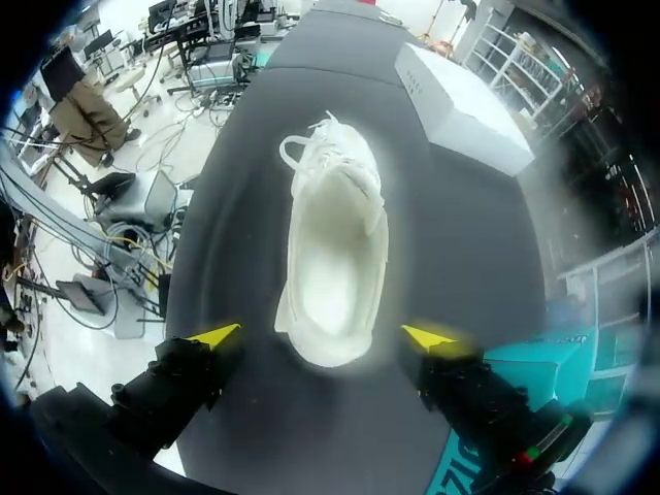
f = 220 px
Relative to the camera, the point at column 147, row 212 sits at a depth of 70.4 cm.
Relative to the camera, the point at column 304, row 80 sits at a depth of 37.1 cm.
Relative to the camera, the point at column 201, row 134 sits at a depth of 120.4 cm.
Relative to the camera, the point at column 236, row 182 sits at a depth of 27.2 cm.
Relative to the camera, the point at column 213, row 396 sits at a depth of 6.3 cm.
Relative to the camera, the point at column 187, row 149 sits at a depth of 115.6 cm.
